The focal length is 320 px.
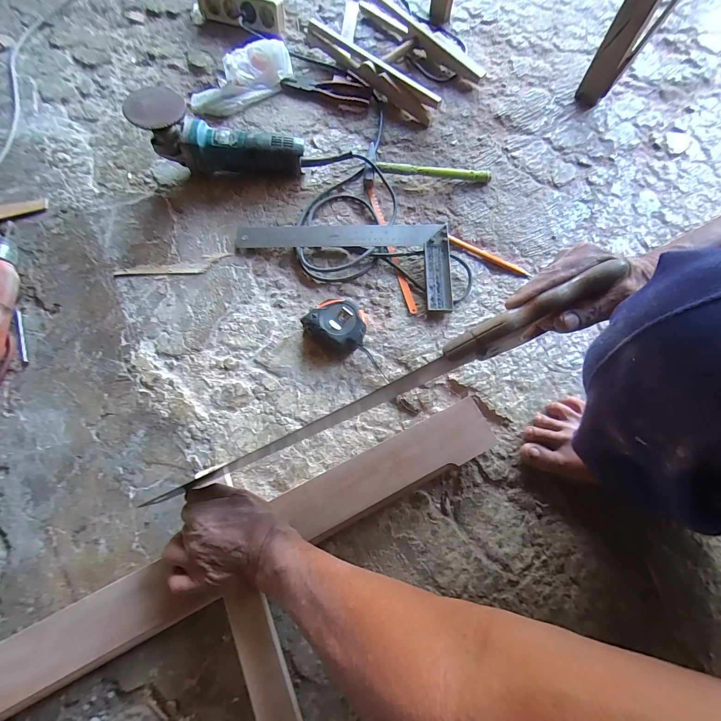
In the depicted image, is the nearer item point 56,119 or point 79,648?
point 79,648

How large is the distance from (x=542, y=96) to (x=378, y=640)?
97.8 cm

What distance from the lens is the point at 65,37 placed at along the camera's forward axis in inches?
28.13

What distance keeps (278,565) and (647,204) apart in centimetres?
82.6

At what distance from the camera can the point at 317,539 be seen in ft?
1.26

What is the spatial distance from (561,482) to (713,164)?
2.339 ft

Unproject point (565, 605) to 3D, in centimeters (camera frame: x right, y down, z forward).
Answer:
(24.2, 29.1, 38.5)

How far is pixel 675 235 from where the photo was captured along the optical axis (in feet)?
1.88

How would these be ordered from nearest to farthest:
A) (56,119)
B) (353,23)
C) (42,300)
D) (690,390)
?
(690,390)
(42,300)
(56,119)
(353,23)

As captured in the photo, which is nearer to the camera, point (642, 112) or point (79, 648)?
point (79, 648)

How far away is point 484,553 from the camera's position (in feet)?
1.33

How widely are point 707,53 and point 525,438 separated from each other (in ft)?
3.41

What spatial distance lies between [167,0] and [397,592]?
1252mm

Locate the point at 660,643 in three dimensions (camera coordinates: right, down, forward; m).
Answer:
(0.346, 0.327, 0.375)

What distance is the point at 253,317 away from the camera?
0.51 meters

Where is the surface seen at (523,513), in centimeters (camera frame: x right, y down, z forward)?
(21.2, 20.0, 42.3)

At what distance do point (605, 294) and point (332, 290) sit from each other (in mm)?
365

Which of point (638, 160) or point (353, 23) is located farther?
point (353, 23)

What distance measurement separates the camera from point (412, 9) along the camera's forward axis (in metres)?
0.82

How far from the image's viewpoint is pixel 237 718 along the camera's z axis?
354 mm

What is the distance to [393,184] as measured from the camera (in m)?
0.63

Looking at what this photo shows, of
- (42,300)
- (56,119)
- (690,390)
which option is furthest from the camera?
(56,119)

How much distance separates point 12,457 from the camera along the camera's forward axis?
1.414 ft
